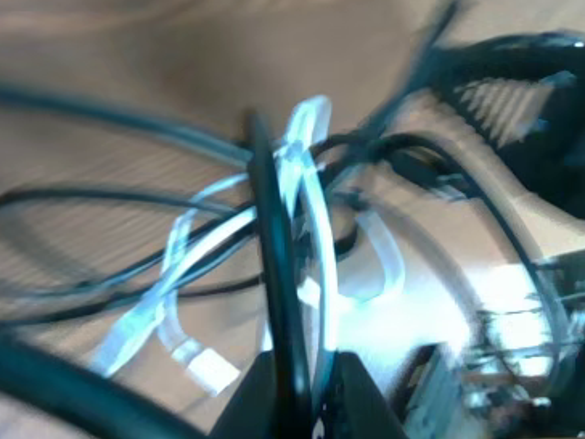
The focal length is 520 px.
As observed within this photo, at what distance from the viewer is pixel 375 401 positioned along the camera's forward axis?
7.4 cm

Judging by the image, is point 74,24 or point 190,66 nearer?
point 74,24

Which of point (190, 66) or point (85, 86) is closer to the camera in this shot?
point (85, 86)

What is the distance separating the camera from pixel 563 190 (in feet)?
0.622

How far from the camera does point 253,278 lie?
40.1 cm

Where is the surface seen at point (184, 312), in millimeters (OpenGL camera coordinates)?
(-71, -61, -347)

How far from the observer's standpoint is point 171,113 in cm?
38.2

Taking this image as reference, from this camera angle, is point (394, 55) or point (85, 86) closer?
point (85, 86)

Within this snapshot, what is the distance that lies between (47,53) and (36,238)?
0.383 ft

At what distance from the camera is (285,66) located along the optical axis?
1.667 ft

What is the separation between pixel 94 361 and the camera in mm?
294

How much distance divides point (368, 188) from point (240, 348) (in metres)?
0.262

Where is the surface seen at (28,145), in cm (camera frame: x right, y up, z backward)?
(-14.9, 4.2, -29.6)

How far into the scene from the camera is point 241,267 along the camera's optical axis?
395 millimetres

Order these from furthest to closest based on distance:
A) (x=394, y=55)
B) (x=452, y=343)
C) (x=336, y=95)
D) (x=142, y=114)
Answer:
(x=394, y=55) > (x=452, y=343) > (x=336, y=95) > (x=142, y=114)

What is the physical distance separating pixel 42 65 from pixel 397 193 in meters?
0.412

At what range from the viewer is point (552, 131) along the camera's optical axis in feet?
0.634

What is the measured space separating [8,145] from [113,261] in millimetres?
86

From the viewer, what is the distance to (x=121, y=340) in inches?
12.12

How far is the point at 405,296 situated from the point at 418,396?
0.107m

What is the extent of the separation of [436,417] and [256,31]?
41.2 cm

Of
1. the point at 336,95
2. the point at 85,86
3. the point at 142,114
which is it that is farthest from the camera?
the point at 336,95

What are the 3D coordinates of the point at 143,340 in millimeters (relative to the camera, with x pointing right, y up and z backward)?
(-89, -72, -318)
